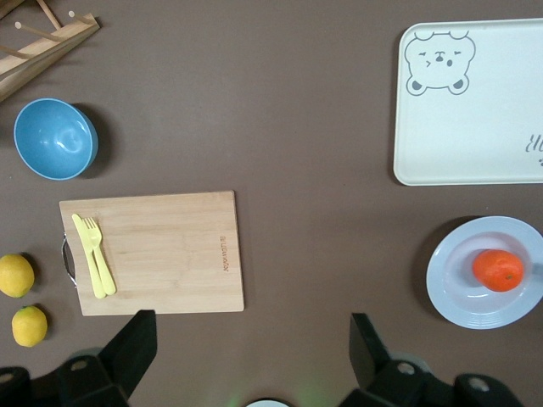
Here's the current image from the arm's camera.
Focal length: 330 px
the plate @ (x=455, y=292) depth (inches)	24.2
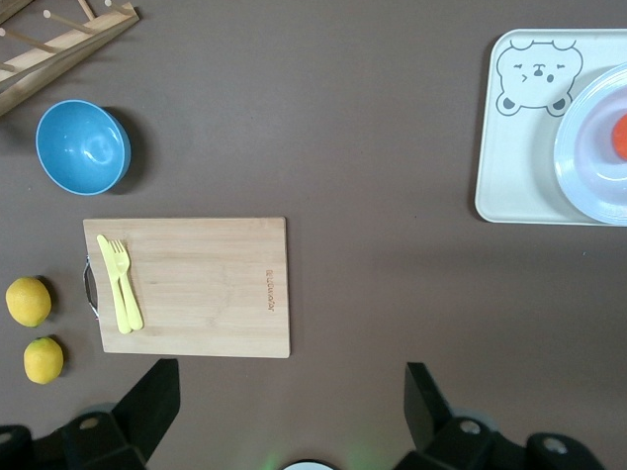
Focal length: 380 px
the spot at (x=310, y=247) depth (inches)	24.1
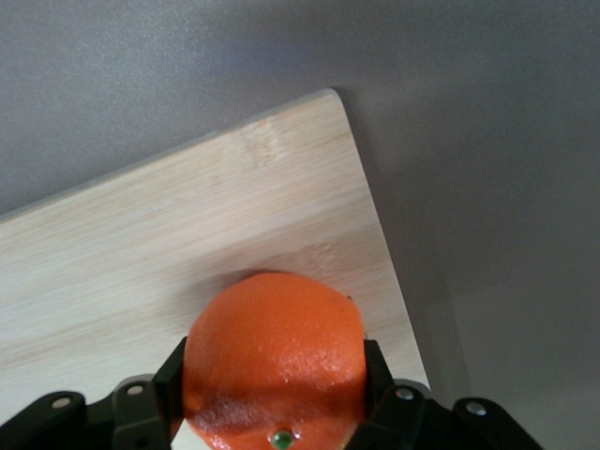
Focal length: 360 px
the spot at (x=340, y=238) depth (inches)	6.0
